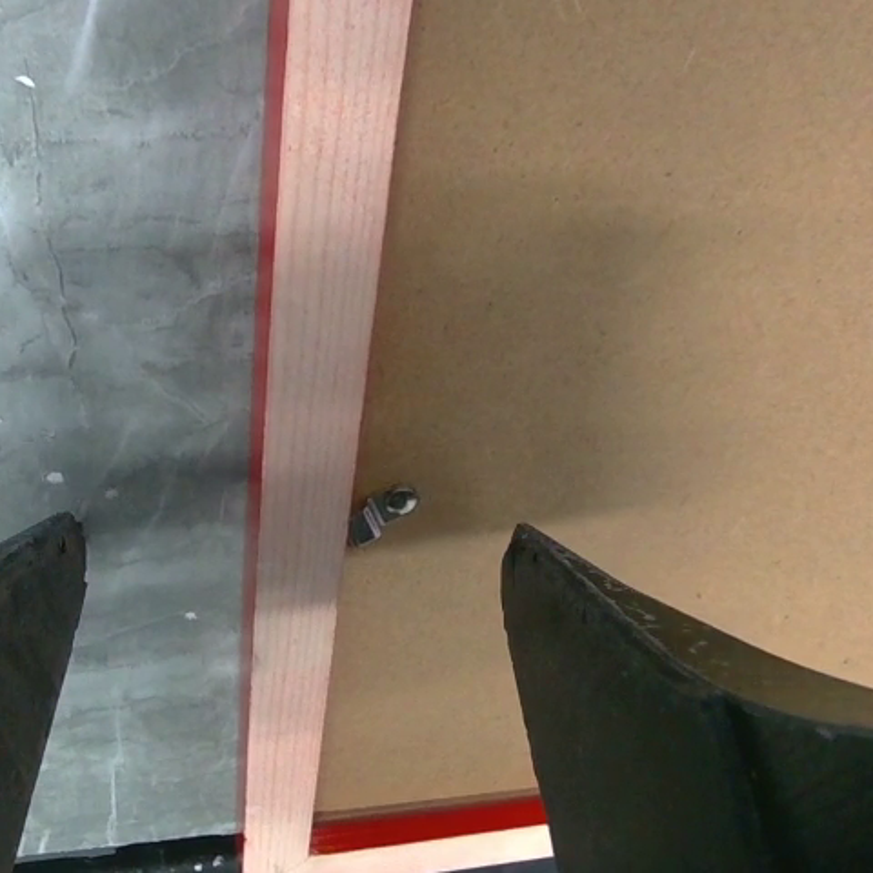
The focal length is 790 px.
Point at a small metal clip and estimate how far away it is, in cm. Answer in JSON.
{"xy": [393, 501], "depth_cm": 15.6}
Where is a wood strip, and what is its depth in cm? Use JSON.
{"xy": [346, 40], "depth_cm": 11.2}
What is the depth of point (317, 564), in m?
0.159
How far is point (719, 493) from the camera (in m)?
0.176
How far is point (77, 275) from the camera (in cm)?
12.8
